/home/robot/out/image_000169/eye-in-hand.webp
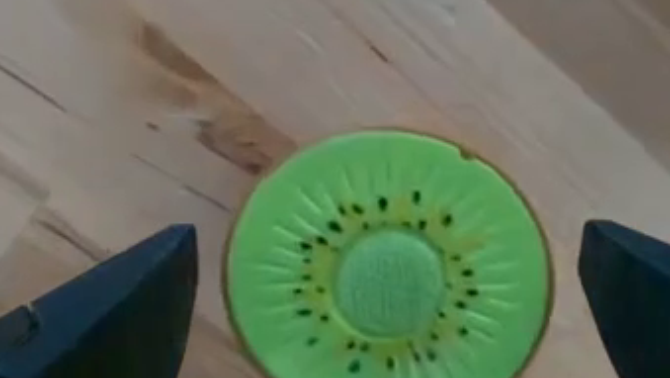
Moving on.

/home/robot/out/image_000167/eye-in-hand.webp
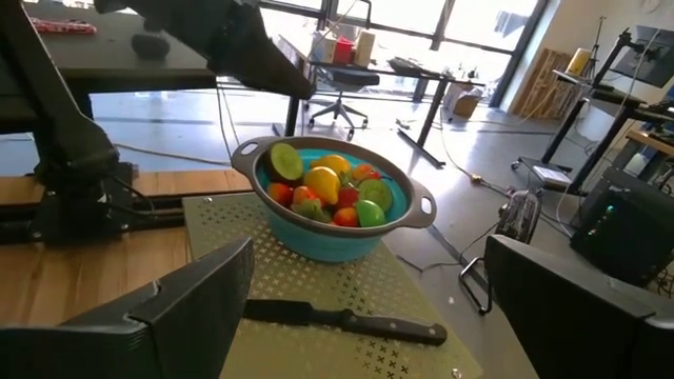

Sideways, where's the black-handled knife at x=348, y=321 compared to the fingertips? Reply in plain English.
Measured left/right from the fingertips, the black-handled knife at x=348, y=321 sits 0.3 inches left.
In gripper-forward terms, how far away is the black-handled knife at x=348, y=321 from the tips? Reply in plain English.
The forward offset of the black-handled knife at x=348, y=321 from the gripper's fingertips along the gripper's pointing direction is 6.4 inches.
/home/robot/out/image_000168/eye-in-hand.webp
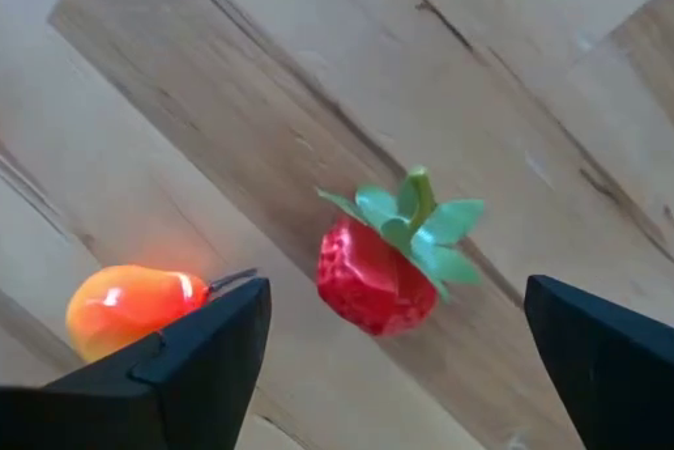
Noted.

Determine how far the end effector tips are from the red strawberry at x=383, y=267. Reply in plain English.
The separation between the fingertips and the red strawberry at x=383, y=267 measures 0.7 inches.
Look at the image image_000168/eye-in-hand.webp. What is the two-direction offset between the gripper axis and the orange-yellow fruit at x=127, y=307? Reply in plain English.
The planar move that aligns the end effector with the orange-yellow fruit at x=127, y=307 is 2.9 inches left and 0.2 inches down.
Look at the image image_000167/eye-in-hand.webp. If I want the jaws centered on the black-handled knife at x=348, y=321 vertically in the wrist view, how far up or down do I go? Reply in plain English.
In the end effector frame, the vertical misalignment between the approach axis and the black-handled knife at x=348, y=321 is 6.9 inches down.
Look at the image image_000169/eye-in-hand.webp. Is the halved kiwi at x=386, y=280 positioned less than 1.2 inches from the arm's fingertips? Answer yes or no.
yes
